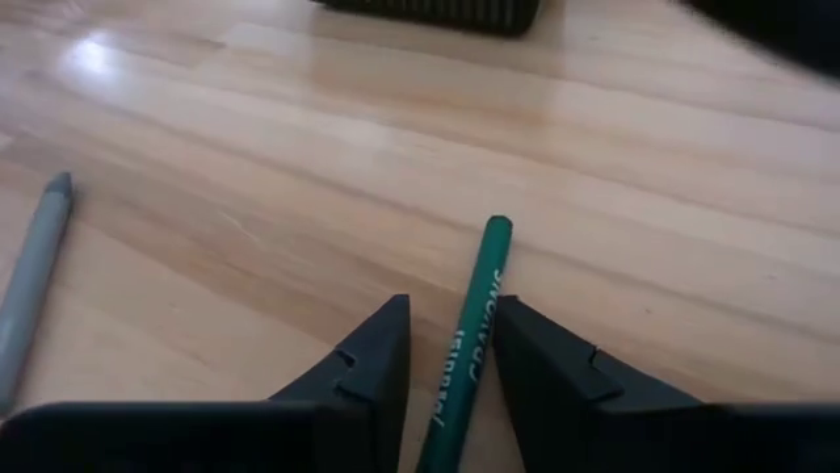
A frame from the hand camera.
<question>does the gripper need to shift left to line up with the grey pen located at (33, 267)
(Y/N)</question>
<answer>Y</answer>
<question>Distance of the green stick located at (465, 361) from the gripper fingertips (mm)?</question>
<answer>21</answer>
